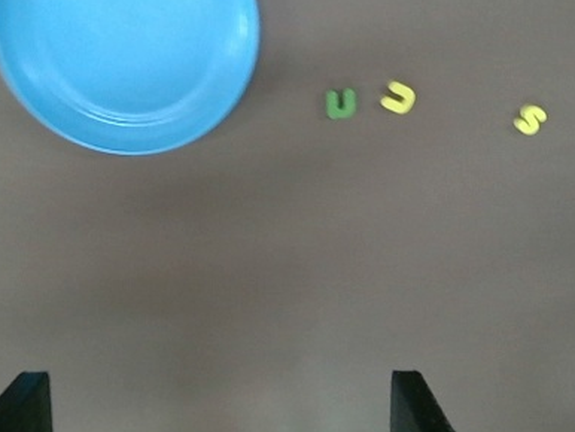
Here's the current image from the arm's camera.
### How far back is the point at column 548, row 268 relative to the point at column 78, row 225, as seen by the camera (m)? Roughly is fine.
0.08 meters

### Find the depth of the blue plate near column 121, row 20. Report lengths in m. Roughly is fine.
0.43 meters

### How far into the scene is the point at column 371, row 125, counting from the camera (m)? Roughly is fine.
0.49 meters

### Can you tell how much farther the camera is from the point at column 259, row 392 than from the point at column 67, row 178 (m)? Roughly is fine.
0.12 meters

